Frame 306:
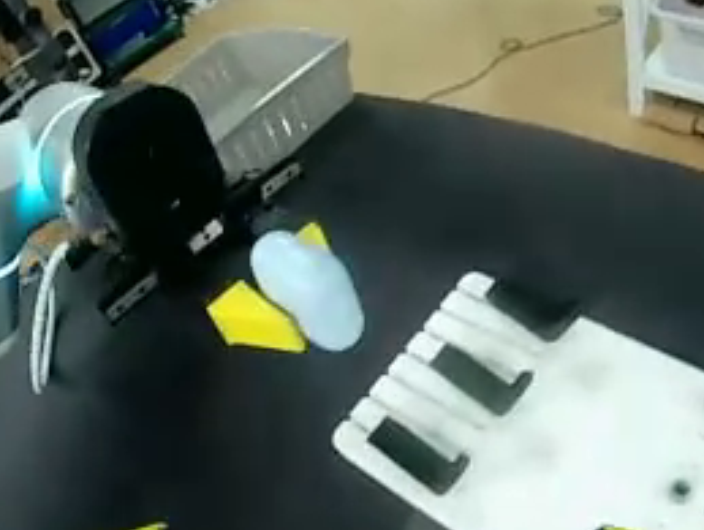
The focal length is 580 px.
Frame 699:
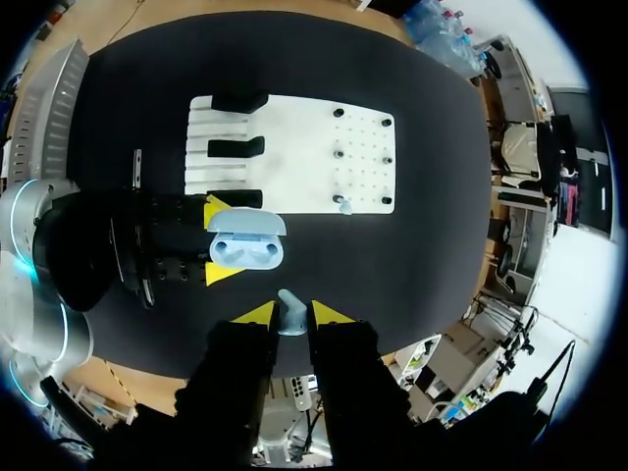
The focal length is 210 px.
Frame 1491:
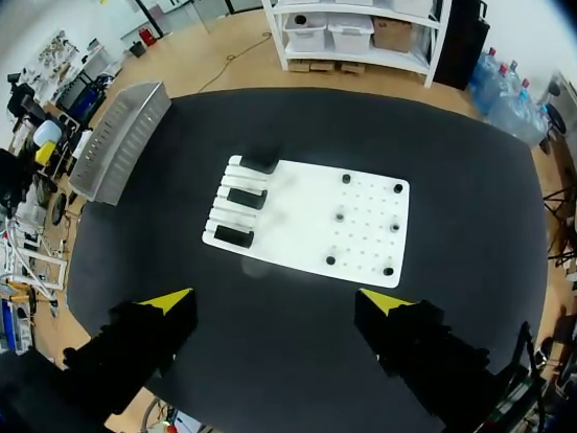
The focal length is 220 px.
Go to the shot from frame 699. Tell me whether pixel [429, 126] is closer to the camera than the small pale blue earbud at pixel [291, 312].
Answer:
No
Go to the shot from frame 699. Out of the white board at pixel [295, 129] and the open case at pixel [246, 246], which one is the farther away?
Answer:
My answer is the white board.
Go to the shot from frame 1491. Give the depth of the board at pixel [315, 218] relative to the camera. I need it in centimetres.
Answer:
Close to 31.0 centimetres.
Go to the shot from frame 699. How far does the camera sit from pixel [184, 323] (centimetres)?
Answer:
It's 26.6 centimetres away.
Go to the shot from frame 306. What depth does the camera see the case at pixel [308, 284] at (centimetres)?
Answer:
It's roughly 22.1 centimetres from the lens.
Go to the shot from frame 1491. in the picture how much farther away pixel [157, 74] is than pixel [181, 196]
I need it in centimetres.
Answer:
I'd say 159.1 centimetres.
